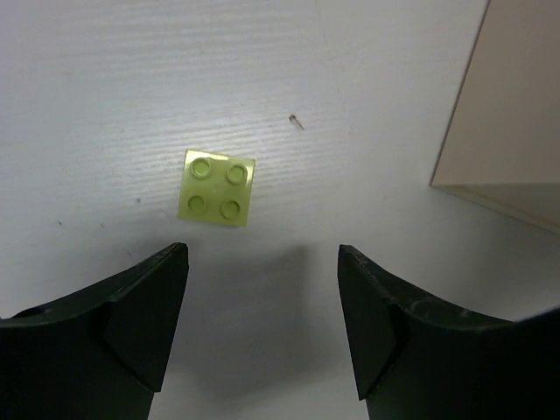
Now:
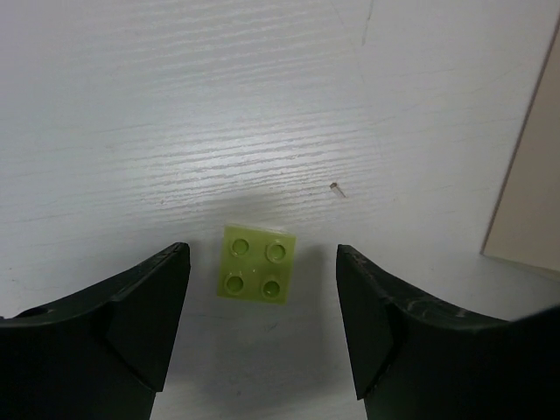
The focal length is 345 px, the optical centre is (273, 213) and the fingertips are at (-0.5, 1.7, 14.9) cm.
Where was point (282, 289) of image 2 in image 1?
[242, 209]
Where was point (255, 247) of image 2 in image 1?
[216, 169]
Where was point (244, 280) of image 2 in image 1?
[205, 200]
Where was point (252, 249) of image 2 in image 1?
[213, 171]
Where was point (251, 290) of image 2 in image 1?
[212, 209]
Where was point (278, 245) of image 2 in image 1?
[238, 166]
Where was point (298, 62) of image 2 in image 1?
out of view
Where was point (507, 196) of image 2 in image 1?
[452, 129]
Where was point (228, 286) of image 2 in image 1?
[190, 206]
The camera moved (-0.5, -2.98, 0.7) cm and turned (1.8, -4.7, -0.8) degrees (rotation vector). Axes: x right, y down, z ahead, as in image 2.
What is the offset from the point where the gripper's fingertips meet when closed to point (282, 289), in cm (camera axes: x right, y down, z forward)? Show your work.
Match in image 1: (242, 209)
Lens distortion: small
With the camera's turn undone = (242, 209) rotated by (-1.8, 4.7, 0.8) degrees = (270, 220)
Shift in y = 220 − 289 = -69 px
Pixels from centre = 220 − 213 = 7 px
Depth = (focal length × move down − pixels from centre × move ahead) / shift = (345 × (-2.98) − 7 × 0.7) / (-69) = (-1028.1 − 4.9) / (-69) = -1033 / (-69) = 15.0 cm
Right of the camera = (x − centre x) × depth / focal length = (282 − 273) × 15.0 / 345 = 0.4 cm
Down from the camera = (y − centre y) × depth / focal length = (289 − 213) × 15.0 / 345 = 3.3 cm
Offset = (right, down, depth) − fingertips = (0.4, 3.3, 15.0) − (-0.5, 1.7, 14.9) = (0.9, 1.6, 0.1) cm
Would the fingertips close on that exact spot? yes
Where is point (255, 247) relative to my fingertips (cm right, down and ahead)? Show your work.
Match in image 1: (216, 169)
Lens distortion: small
With the camera's turn undone = (216, 169) rotated by (-1.8, 4.7, 0.8) degrees = (245, 180)
Shift in y = 180 − 247 = -67 px
Pixels from centre = 180 − 213 = -33 px
Depth = (focal length × move down − pixels from centre × move ahead) / shift = (345 × (-2.98) − (-33) × 0.7) / (-67) = (-1028.1 − (-23.1)) / (-67) = -1005 / (-67) = 15.0 cm
Right of the camera = (x − centre x) × depth / focal length = (255 − 273) × 15.0 / 345 = -0.8 cm
Down from the camera = (y − centre y) × depth / focal length = (247 − 213) × 15.0 / 345 = 1.5 cm
Offset = (right, down, depth) − fingertips = (-0.8, 1.5, 15.0) − (-0.5, 1.7, 14.9) = (-0.3, -0.2, 0.1) cm
Would the fingertips close on that exact spot? yes
